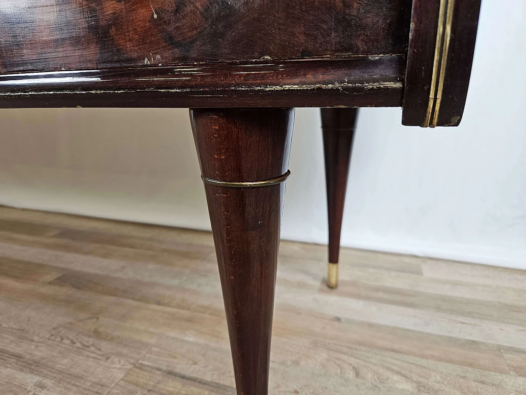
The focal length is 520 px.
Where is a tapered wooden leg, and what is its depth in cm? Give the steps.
Location: (336, 176)
Opposite edges: (332, 286), (340, 108)
Span in the image = √((340 − 332)² + (286 − 108)²) = 178 px
Real span ≈ 25.3 cm
Distance from the camera = focal length × real span / span in the image = 520 × 25.3 / 178 = 73.9 cm
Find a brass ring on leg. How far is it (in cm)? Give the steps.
Location: (249, 182)
Opposite edges: (203, 180), (289, 176)
Span in the image = √((289 − 203)² + (180 − 176)²) = 86 px
Real span ≈ 6.5 cm
Distance from the camera = focal length × real span / span in the image = 520 × 6.5 / 86 = 39.3 cm
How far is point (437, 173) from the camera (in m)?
0.975
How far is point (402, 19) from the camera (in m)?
0.332
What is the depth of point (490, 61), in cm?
87.8
